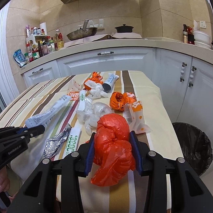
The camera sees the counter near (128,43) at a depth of 621 millimetres.
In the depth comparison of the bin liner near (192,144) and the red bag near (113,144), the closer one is the red bag.
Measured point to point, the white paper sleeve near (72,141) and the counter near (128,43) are 729 millimetres apart.
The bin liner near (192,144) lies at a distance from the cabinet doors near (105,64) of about 757 millimetres.
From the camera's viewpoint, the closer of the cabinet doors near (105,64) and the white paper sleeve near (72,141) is the white paper sleeve.
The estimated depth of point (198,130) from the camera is 295 millimetres.
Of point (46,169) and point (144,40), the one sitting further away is point (144,40).
